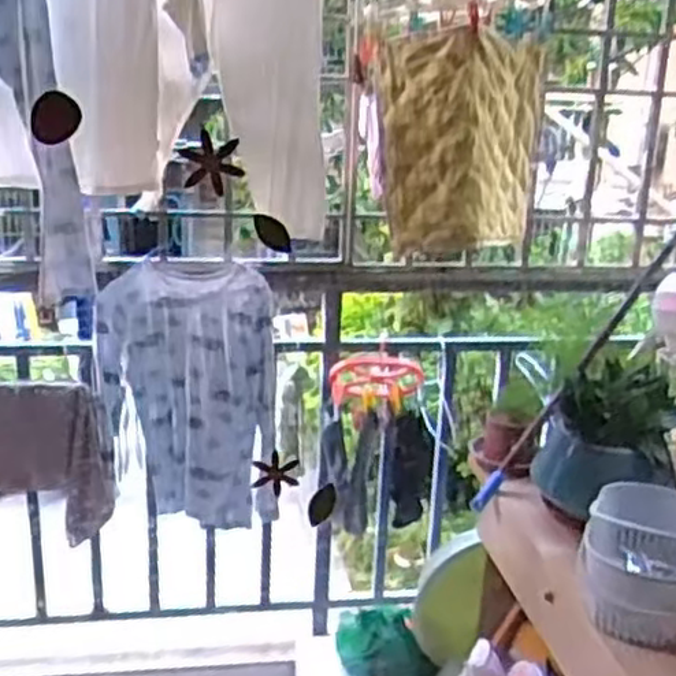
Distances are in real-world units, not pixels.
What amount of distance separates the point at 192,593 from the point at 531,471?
0.994 m

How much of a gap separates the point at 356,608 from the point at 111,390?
0.809m

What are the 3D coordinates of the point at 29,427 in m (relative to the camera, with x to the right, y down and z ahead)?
(-0.727, 0.211, 2.060)

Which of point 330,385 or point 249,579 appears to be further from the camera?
point 249,579

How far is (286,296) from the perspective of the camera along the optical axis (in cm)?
210.6

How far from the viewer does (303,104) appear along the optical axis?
1826 mm

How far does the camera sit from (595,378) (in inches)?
68.54

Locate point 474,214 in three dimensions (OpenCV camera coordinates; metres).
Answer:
(0.248, -0.226, 1.614)

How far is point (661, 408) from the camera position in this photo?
1.734 meters

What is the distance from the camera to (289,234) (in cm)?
190.0

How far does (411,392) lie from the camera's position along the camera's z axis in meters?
2.170

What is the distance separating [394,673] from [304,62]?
4.538 ft

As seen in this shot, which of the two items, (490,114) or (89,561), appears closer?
(490,114)

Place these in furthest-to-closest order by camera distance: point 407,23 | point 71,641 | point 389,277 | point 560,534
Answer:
point 71,641
point 389,277
point 407,23
point 560,534

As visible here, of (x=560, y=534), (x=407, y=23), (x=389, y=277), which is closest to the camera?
(x=560, y=534)

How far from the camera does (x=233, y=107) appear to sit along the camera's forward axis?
6.026ft

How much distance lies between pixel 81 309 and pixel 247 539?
74.1 centimetres

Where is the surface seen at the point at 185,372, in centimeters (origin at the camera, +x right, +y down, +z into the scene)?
(-33.7, 7.7, 193.7)

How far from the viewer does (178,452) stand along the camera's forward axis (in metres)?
2.002

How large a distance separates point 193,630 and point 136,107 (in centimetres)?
132.8

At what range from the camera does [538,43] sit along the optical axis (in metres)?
1.707

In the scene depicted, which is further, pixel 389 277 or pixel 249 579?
pixel 249 579

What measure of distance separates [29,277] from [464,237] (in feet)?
2.926
